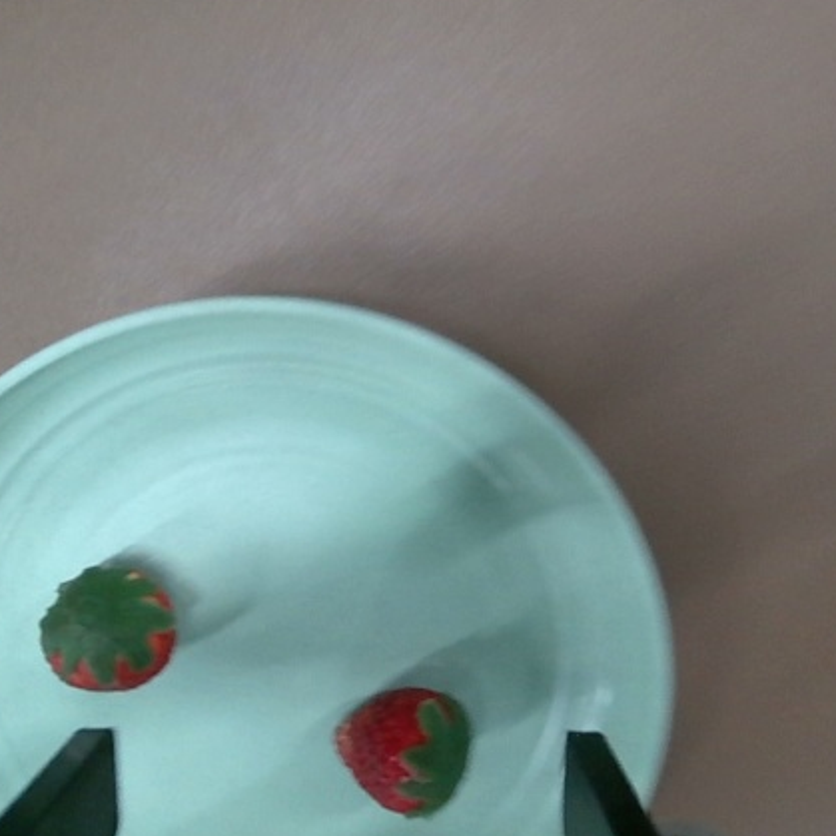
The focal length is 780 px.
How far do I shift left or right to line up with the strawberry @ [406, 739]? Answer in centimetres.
1.4 to the right
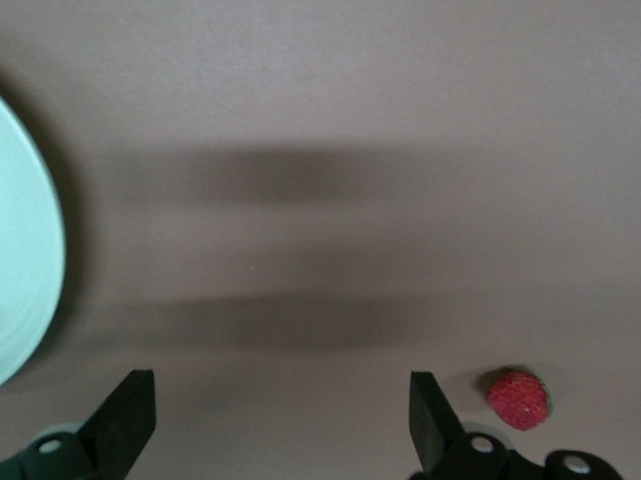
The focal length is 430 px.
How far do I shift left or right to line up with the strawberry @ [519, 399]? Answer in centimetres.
12.7 to the right
